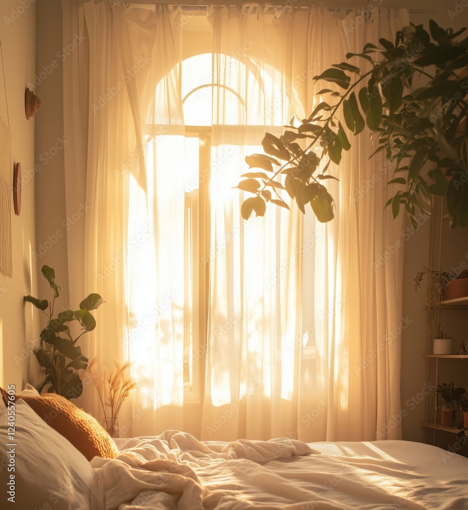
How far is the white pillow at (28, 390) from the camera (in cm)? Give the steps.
Edge pixels: (17, 394), (39, 395)
Real size ≈ 9.8 cm
Apparent size = √((39 − 17)² + (395 − 394)²) = 22 px
Focal length ≈ 530 px
Depth = focal length × real size ÷ apparent size = 530 × 9.8 ÷ 22 = 236.1 cm
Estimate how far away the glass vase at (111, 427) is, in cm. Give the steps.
Edge pixels: (112, 418), (112, 437)
Real size ≈ 12.4 cm
Apparent size = 437 − 418 = 19 px
Depth = focal length × real size ÷ apparent size = 530 × 12.4 ÷ 19 = 345.9 cm
